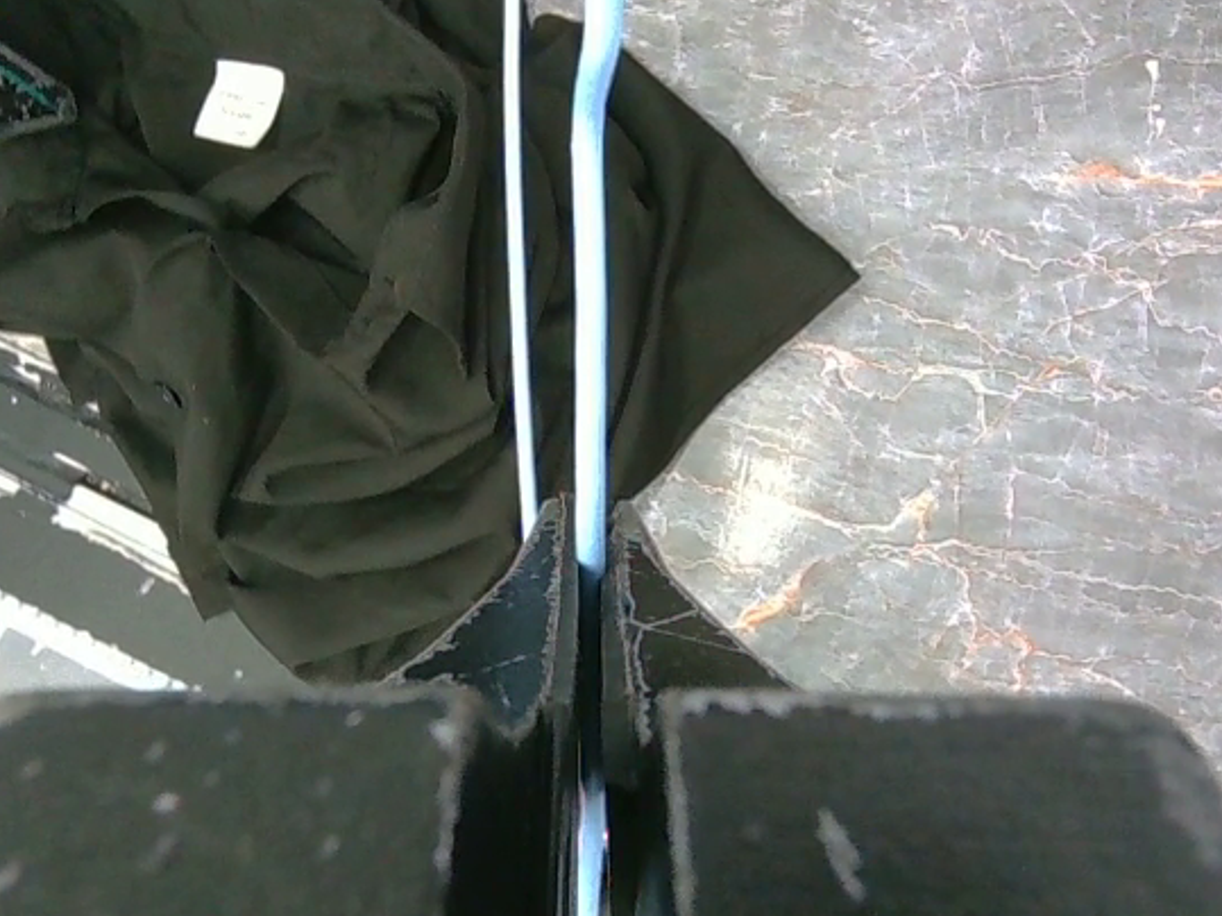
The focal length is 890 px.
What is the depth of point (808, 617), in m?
0.399
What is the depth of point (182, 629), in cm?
42.8
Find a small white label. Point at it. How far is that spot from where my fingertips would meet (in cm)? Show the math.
Where the fingertips would meet: at (594, 531), depth ≈ 14.9 cm
Small white label: at (239, 109), depth ≈ 34.4 cm
Ahead = object depth - fingertip depth = 34.4 - 14.9 = 19.5 cm
Right of the fingertips ≈ -14.1 cm
Down from the fingertips ≈ -14.3 cm
Distance = √(ahead² + right² + down²) = √(19.5² + (-14.1)² + (-14.3)²) = 28.0 cm
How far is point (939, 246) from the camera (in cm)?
39.1
